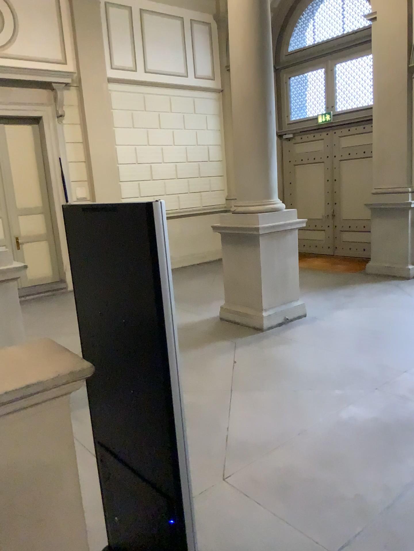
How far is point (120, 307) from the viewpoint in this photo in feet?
5.86

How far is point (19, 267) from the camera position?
389cm

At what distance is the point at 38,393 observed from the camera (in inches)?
57.6

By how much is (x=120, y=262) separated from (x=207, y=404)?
8.18 feet

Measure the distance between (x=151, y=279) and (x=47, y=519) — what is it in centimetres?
90

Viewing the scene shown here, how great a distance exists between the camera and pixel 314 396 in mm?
3910

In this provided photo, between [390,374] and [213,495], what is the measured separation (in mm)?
2218

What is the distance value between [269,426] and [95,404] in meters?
1.77

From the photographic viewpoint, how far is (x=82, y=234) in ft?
6.35

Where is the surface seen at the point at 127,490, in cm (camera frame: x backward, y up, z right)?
(-205, -97, -36)

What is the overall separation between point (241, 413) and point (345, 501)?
1.20 metres

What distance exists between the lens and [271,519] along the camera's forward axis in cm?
256

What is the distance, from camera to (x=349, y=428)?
3.39m

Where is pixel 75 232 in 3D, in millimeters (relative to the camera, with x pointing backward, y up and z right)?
(-1972, 178, -569)

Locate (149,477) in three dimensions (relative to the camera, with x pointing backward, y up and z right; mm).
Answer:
(-1869, -833, -241)

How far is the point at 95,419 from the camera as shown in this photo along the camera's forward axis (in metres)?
2.17

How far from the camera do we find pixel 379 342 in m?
4.95
